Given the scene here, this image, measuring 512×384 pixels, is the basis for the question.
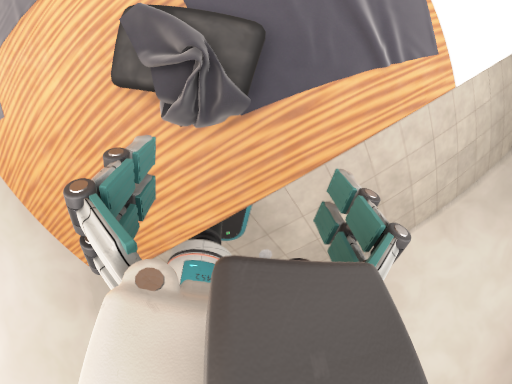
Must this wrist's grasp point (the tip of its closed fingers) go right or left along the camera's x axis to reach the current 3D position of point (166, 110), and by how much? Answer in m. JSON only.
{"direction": "left", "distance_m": 0.148}

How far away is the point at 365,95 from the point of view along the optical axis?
1.387 ft

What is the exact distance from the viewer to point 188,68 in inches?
12.00

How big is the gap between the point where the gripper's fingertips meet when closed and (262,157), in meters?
0.352

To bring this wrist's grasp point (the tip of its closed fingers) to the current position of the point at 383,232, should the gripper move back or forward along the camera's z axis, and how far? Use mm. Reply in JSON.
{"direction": "back", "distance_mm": 45}

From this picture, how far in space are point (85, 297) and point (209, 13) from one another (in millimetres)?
1784

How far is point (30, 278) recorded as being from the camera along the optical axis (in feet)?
2.674

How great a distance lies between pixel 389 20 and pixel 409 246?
1991mm

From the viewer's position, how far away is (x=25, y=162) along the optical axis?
421 mm

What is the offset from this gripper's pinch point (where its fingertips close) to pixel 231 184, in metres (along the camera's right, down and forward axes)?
(-0.050, -0.011, 0.376)

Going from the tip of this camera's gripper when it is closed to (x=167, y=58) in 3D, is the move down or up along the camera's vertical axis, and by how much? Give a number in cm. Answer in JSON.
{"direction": "up", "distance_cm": 18.6}

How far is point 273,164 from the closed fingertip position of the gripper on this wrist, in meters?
0.363

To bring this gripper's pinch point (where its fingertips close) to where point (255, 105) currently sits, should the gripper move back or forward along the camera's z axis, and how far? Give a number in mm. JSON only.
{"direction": "forward", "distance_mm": 277}

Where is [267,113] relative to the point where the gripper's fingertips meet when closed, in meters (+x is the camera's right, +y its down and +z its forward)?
(0.032, -0.155, 0.289)

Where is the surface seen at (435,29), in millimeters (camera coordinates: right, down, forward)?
(446, -404, 316)

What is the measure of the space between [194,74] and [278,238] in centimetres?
151.8

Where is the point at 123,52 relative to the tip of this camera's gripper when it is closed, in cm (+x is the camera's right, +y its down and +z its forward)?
(-21.2, -22.6, 12.5)

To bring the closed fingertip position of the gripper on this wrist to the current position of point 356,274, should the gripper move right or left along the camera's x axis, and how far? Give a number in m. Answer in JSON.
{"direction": "right", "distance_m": 0.026}

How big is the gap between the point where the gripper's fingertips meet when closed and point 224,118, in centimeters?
26.3

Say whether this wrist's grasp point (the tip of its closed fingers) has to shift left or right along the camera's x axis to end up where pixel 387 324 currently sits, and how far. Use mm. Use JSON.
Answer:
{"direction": "right", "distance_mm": 29}
